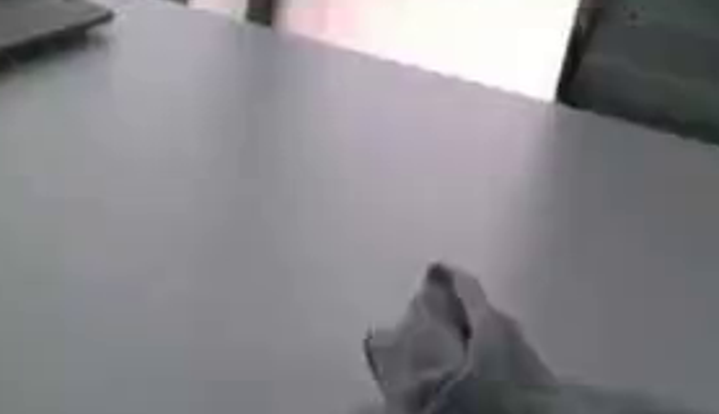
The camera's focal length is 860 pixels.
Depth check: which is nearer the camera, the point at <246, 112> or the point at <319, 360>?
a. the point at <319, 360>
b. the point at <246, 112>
a. the point at <319, 360>
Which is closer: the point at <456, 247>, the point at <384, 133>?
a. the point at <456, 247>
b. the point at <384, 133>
a. the point at <456, 247>
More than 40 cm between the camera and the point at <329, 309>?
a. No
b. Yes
a. No
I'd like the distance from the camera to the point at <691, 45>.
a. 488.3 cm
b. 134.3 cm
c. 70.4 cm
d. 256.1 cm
b. 134.3 cm
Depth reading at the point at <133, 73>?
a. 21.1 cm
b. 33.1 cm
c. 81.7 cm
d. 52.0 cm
d. 52.0 cm
